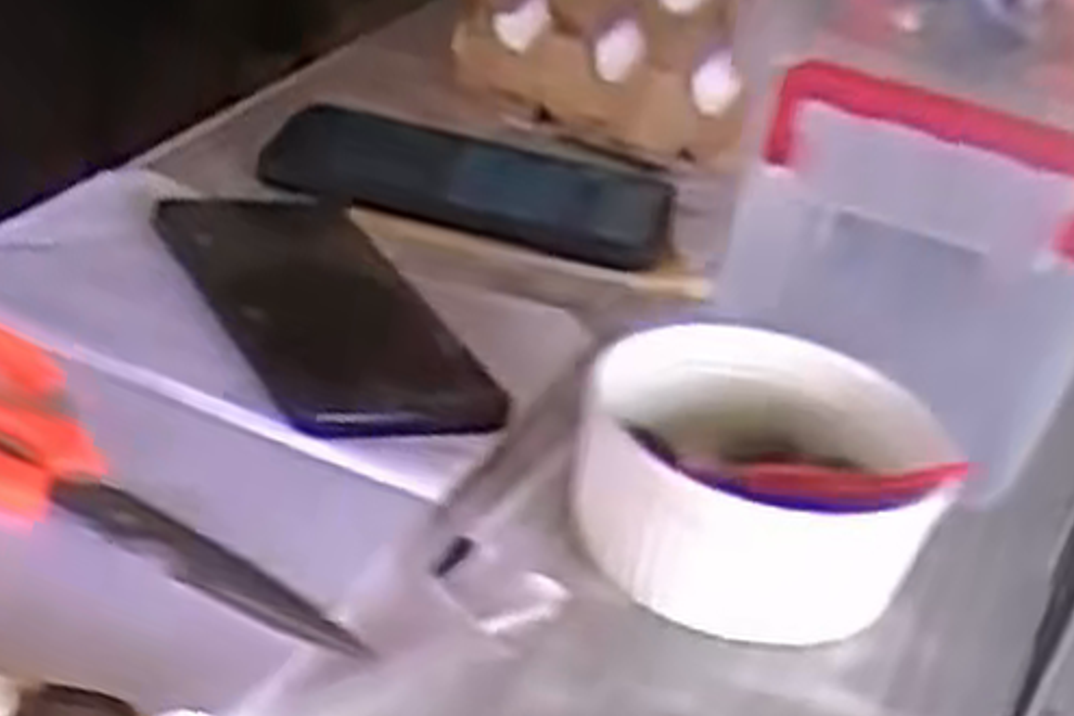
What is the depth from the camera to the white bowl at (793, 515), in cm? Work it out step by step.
Edge pixels: (569, 482), (963, 482)
True size parallel to the image plane ≈ 12.2 cm
Size in the image = 963 - 569 = 394 px
Focal length ≈ 1710 px
Depth = focal length × true size / size in the image = 1710 × 12.2 / 394 = 52.9 cm
